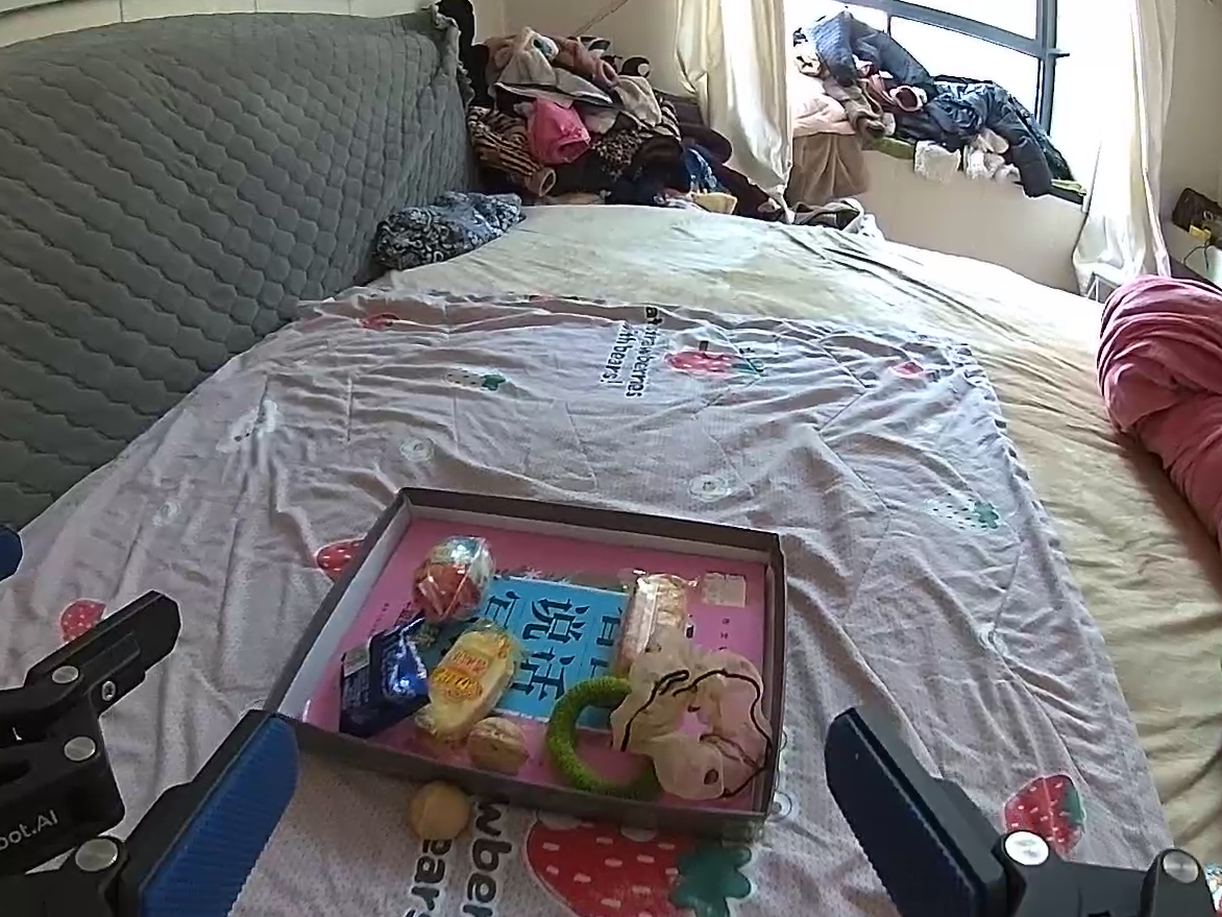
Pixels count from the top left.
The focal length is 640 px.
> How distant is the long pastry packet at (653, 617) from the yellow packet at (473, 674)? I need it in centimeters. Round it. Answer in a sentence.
Measured point to point, the yellow packet at (473, 674) and the long pastry packet at (653, 617) are 12 centimeters apart.
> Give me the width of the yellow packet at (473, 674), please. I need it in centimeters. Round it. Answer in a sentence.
The span of the yellow packet at (473, 674) from edge to edge is 5 centimeters.
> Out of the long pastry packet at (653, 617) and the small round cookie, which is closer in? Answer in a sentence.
Measured from the camera, the closer of the long pastry packet at (653, 617) and the small round cookie is the small round cookie.
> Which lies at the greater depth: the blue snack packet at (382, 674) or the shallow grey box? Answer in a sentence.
Between the blue snack packet at (382, 674) and the shallow grey box, the more distant from the lens is the shallow grey box.
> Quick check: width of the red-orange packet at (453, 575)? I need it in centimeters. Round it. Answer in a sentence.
A grasp on the red-orange packet at (453, 575) requires a jaw opening of about 5 centimeters.
